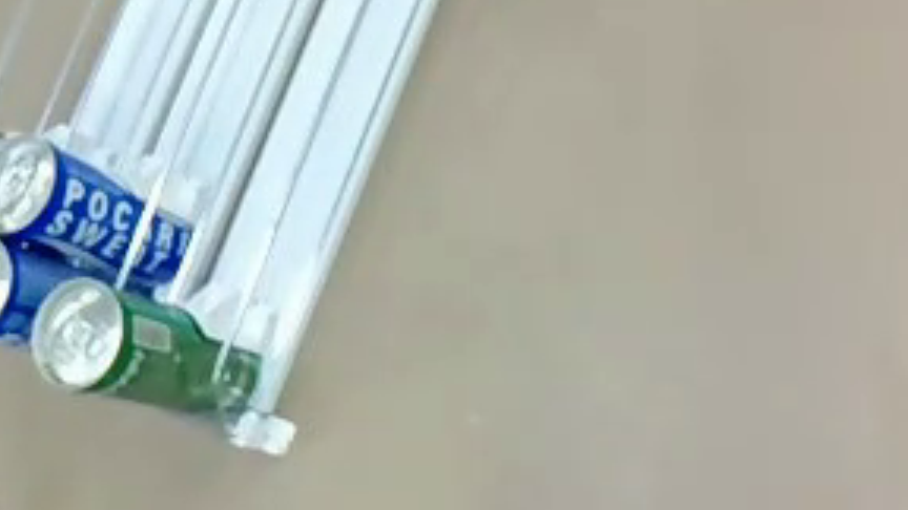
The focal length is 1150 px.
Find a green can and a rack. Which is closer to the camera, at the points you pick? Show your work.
Green can: at (99, 338), depth ~ 51.2 cm
Rack: at (241, 92), depth ~ 66.7 cm
Depths: 51.2 < 66.7
Closer to the camera: green can
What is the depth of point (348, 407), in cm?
60.7
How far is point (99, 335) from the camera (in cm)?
51.3
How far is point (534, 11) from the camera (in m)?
0.597
